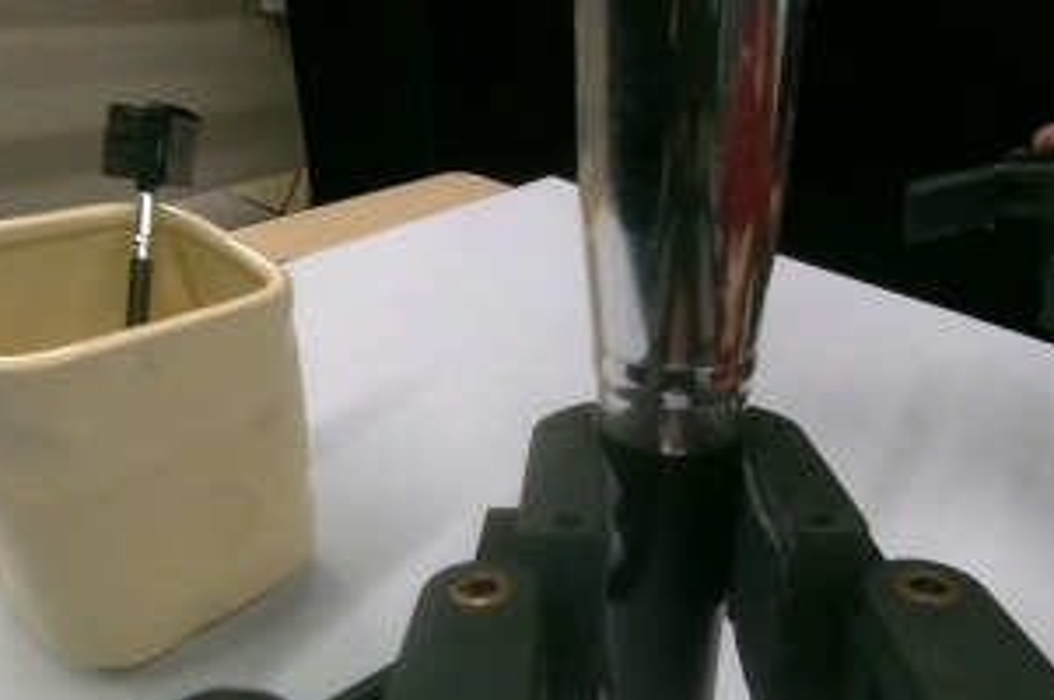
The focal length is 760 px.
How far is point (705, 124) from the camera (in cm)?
6.3
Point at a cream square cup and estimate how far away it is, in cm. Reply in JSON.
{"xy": [117, 442], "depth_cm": 17.8}
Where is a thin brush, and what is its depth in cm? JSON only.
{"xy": [148, 131], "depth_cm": 22.8}
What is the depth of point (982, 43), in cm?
81.0
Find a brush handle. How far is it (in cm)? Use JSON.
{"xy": [141, 288], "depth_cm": 22.6}
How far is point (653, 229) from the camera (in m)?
0.066
